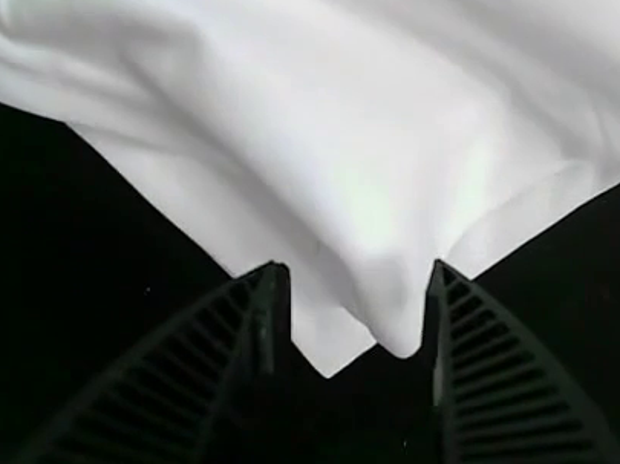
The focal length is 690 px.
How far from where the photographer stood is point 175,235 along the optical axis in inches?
6.81

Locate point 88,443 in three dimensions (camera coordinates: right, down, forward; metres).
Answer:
(-0.028, 0.026, 0.090)

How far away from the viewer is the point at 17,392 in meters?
0.20

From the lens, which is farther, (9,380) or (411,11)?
(9,380)

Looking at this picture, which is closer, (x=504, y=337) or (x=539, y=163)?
(x=504, y=337)

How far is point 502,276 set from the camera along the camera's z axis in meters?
0.17

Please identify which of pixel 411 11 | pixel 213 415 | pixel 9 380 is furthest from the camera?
pixel 9 380

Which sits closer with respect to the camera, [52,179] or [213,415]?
[213,415]

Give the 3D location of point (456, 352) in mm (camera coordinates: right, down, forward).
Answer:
(22, 18, 105)

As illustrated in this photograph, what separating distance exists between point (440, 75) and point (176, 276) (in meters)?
0.08

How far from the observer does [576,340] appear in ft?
0.59

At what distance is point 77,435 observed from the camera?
9.1 cm

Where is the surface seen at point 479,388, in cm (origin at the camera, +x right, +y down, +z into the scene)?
(2.3, 2.1, 9.8)

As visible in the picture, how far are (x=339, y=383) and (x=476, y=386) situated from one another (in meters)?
0.09

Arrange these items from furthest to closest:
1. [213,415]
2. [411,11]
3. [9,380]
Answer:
[9,380] > [411,11] > [213,415]

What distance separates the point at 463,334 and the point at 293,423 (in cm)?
9.7

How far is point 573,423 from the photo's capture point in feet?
0.30

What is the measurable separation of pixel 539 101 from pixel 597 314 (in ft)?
0.20

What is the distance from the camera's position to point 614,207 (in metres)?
0.16

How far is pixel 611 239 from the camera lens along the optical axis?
0.548 ft

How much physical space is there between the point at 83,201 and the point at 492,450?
0.389 feet

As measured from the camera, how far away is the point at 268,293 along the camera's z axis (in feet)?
0.41
